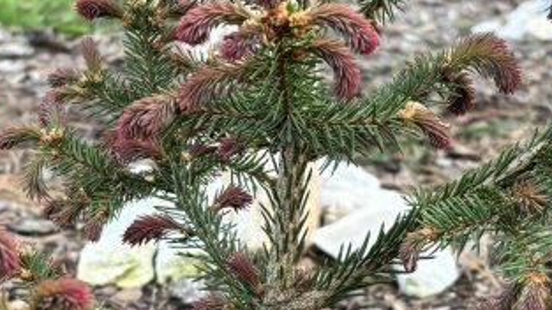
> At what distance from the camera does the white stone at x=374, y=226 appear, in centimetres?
approximately 102.6 cm
